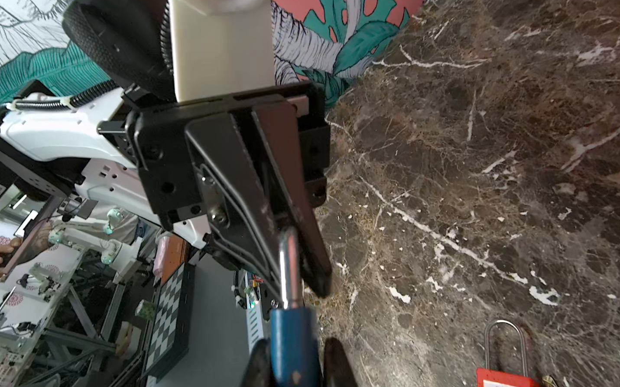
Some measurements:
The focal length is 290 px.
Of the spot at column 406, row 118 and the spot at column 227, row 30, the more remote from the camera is the spot at column 406, row 118.
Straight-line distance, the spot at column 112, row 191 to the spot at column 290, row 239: forty-one centimetres.
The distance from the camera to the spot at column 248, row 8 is eleven centimetres.
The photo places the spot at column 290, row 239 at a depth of nine centimetres.
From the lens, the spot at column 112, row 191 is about forty centimetres away.
